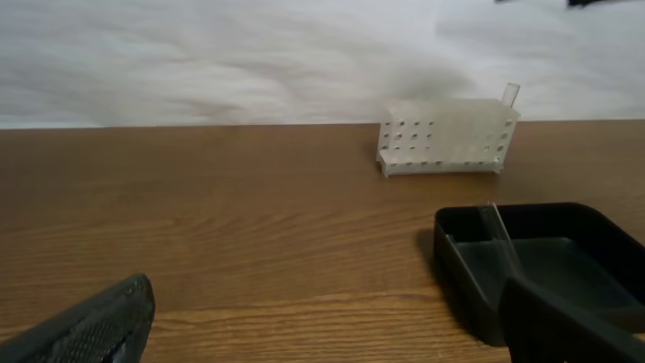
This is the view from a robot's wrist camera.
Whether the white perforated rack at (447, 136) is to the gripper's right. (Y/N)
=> Y
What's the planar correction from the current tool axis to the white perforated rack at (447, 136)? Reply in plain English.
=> To center the white perforated rack at (447, 136) on the tool axis, the gripper moves 14.3 centimeters to the right and 10.6 centimeters down.
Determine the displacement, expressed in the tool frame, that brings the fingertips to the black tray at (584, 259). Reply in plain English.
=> The TCP reaches the black tray at (584, 259) after a tool-frame translation of 25.8 centimeters to the right, 17.7 centimeters down and 23.2 centimeters forward.
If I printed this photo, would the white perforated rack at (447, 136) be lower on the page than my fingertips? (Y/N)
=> N.
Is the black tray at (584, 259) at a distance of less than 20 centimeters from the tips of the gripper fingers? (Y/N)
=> N
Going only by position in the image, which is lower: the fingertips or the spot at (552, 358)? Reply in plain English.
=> The spot at (552, 358) is lower in the image.
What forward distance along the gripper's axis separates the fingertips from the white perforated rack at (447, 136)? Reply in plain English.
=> To be level with the white perforated rack at (447, 136), the gripper must still advance 39.1 centimeters.
